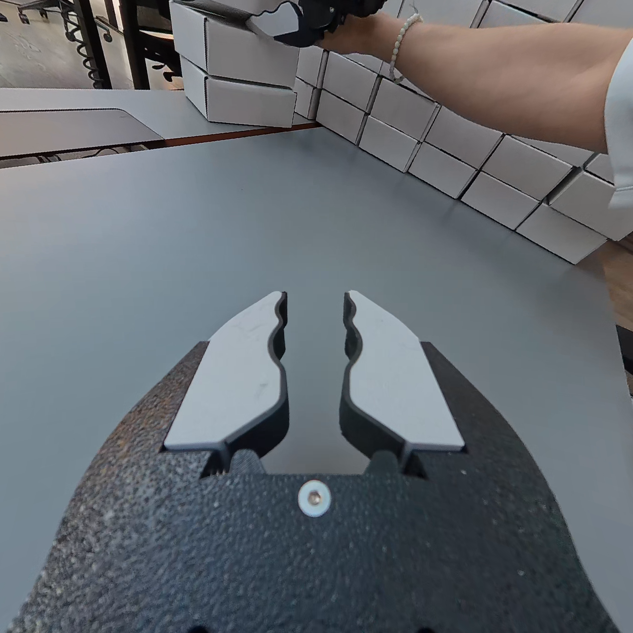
Q: What's the length of the vector from the spot at pixel (x=488, y=158) to the bare forearm at (x=479, y=68)?
A: approx. 187 millimeters
Q: The spot at pixel (x=441, y=438): less than 32 millimeters from camera? Write 1 for yes and 0 for no.
A: 0
Q: I'd like to know which is nearer the camera: the grey table at (x=171, y=239) or the bare forearm at (x=479, y=68).
A: the grey table
Q: Order the grey inset panel at (x=68, y=126) and the spot at pixel (x=100, y=298) by distance to the camera: which is closest?
A: the spot at pixel (x=100, y=298)
